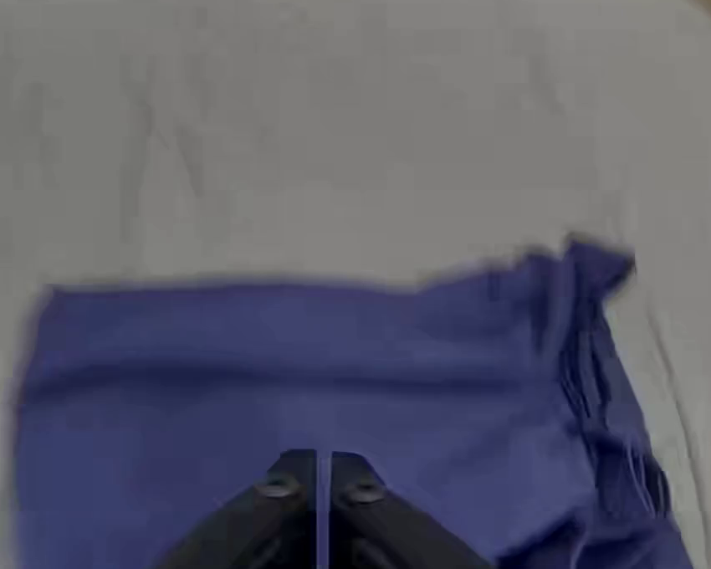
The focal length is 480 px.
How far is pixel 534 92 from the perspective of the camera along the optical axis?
13.99 inches

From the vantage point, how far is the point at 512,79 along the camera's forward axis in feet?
1.164

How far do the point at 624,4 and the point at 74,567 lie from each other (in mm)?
858

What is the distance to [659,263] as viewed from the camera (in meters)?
0.299

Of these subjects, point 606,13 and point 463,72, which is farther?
point 606,13

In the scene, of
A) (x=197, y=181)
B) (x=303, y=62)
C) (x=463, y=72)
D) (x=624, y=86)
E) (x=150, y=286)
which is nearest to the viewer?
(x=150, y=286)

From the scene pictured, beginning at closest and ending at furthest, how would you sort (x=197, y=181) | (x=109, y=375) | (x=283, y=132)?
(x=109, y=375) < (x=197, y=181) < (x=283, y=132)

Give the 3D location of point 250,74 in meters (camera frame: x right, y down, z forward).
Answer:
(-0.067, -0.135, 0.282)

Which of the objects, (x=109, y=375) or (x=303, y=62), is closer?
(x=109, y=375)

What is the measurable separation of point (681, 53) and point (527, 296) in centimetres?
60.8

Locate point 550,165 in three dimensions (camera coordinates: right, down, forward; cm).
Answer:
(14.0, -8.3, 31.4)

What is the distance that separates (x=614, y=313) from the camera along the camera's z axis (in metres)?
0.265

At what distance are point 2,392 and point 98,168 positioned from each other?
4.90 inches

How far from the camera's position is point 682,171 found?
36.9 centimetres

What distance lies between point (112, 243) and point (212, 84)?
0.413ft

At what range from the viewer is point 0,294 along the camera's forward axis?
178 mm

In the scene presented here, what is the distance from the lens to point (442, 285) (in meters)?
0.223

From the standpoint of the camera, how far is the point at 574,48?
1.388 ft

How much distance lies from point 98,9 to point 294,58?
16.0 cm

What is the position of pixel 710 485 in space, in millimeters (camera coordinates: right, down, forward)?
(219, 128, 227)

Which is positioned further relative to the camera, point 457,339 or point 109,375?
point 457,339

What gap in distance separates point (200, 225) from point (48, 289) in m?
0.080

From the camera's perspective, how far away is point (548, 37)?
1.372 feet
